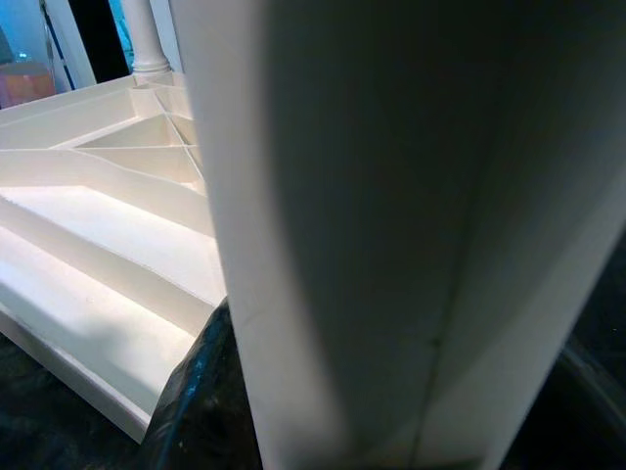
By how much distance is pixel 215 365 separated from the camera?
0.06 meters

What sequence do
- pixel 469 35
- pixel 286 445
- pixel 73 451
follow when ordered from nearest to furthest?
pixel 469 35 < pixel 286 445 < pixel 73 451

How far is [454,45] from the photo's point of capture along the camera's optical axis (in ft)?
0.13

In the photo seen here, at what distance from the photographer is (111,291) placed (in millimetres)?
195

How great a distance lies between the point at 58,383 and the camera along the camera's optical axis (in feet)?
0.53

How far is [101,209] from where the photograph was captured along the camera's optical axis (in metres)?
0.24

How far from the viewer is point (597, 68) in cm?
4.4

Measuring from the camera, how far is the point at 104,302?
0.621ft

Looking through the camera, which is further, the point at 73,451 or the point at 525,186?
the point at 73,451

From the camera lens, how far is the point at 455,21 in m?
0.04

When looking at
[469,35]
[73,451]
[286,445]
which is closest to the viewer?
[469,35]

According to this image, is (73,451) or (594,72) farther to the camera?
(73,451)

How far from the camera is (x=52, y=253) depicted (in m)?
0.21

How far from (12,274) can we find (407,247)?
0.23 metres

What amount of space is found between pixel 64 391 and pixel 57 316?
0.129ft

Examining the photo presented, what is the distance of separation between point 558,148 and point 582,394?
0.126 feet

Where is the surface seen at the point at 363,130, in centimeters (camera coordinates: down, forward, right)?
(-1.1, 4.4, 0.6)

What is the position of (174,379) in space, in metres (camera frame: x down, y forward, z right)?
(0.024, 0.063, -0.022)

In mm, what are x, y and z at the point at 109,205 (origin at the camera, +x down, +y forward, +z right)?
(-16, 246, -127)

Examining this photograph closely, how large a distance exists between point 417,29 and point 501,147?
0.02m

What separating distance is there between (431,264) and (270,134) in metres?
0.03

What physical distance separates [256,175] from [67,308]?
179mm

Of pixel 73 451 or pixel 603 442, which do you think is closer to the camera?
pixel 603 442
